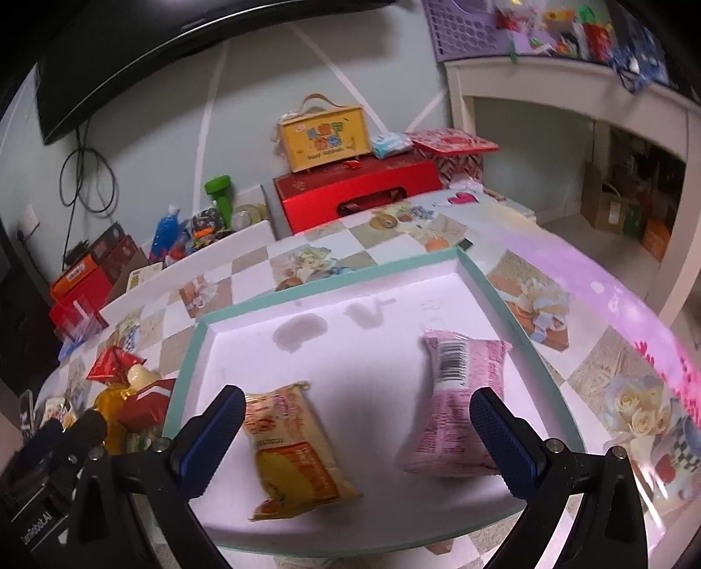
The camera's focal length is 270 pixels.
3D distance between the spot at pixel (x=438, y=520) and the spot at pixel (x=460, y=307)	18 cm
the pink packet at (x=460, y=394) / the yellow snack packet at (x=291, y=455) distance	11 cm
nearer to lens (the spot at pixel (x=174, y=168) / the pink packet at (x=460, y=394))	the pink packet at (x=460, y=394)
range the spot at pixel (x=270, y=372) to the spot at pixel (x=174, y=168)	65 cm
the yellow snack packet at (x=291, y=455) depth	14 cm
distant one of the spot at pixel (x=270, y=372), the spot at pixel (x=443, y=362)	the spot at pixel (x=270, y=372)
